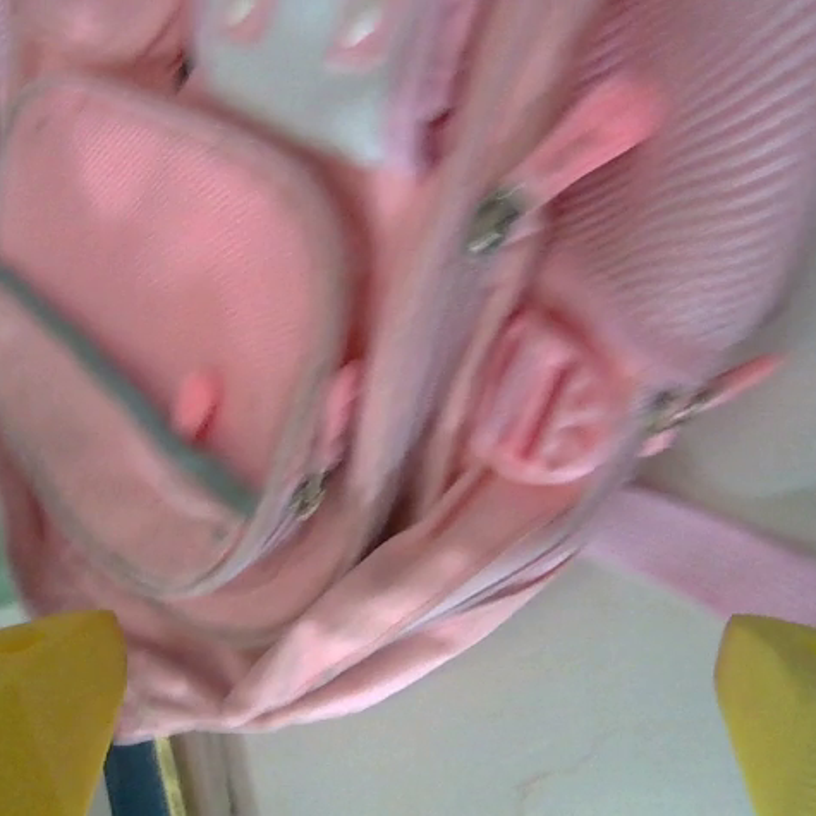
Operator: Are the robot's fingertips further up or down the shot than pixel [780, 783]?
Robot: up
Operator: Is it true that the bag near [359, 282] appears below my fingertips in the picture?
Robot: no
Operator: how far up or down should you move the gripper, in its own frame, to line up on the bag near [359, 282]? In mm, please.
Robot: up: 23 millimeters
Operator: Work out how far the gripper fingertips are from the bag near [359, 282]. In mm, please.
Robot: 101 millimeters
